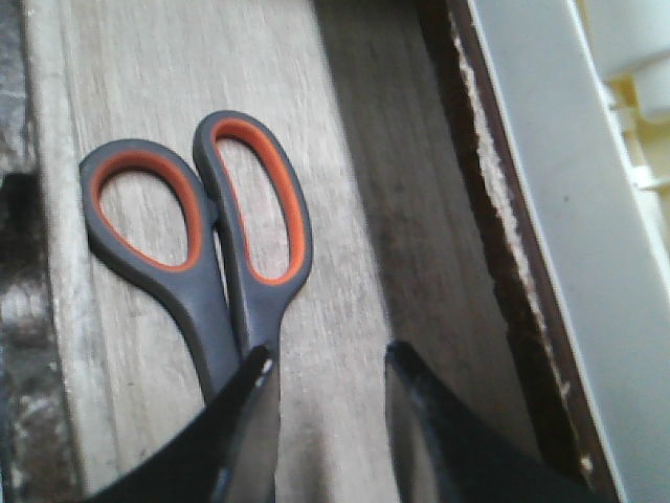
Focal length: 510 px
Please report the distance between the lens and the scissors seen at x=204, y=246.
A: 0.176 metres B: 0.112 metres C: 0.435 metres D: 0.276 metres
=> A
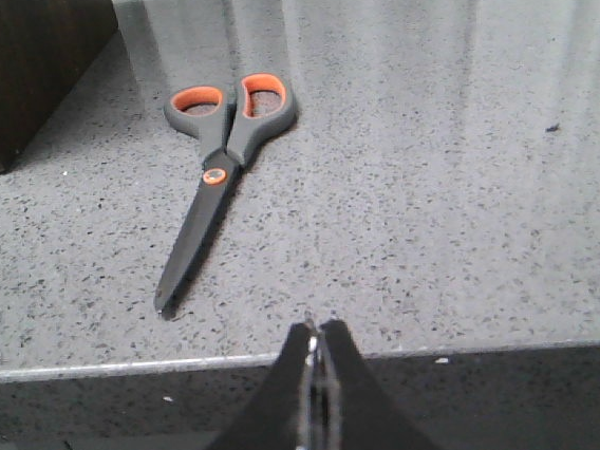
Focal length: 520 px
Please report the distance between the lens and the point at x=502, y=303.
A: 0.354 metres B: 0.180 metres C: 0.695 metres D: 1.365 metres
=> B
